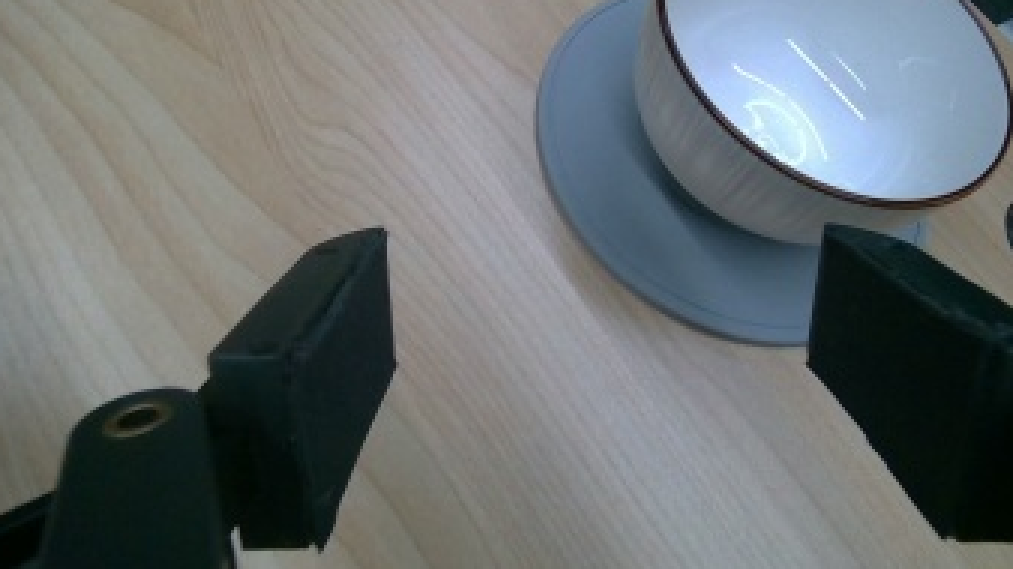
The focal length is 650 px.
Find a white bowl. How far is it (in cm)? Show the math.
Pixel: (831, 28)
Edges: (645, 24), (1006, 144)
Apparent size = √((1006 − 645)² + (144 − 24)²) = 380 px
Physical size ≈ 11.5 cm
Depth = focal length × physical size / apparent size = 650 × 11.5 / 380 = 19.7 cm
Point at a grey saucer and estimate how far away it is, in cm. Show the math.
Pixel: (732, 280)
Edges: (562, 41), (764, 342)
Apparent size = √((764 − 562)² + (342 − 41)²) = 362 px
Physical size ≈ 13.4 cm
Depth = focal length × physical size / apparent size = 650 × 13.4 / 362 = 24.1 cm
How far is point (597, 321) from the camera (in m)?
0.210
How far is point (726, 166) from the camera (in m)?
0.175
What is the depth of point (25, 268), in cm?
17.8
